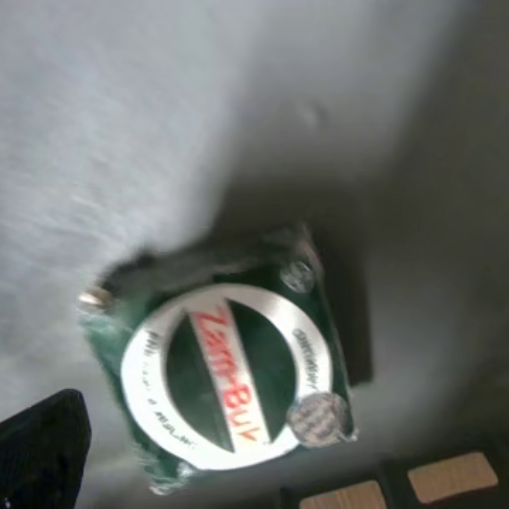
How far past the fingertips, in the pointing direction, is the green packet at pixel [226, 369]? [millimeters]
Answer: 24 millimeters
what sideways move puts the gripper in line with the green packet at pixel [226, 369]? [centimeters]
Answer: left by 2 centimeters
